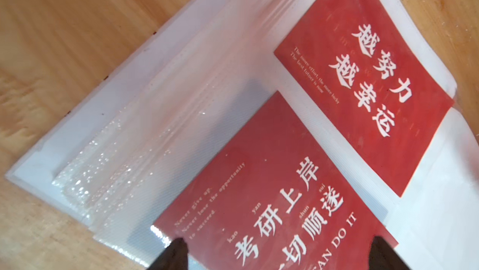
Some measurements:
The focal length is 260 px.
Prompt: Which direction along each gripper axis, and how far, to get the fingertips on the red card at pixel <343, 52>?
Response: Right: 5.1 centimeters, up: 3.6 centimeters, forward: 12.5 centimeters

